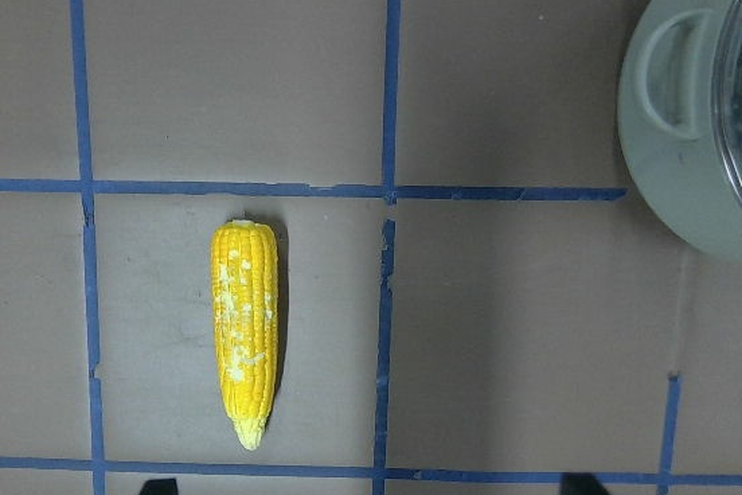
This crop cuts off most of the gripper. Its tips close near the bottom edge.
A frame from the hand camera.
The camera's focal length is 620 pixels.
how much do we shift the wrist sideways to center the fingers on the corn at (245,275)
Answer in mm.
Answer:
65 mm to the left
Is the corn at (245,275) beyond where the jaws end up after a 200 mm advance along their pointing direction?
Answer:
yep
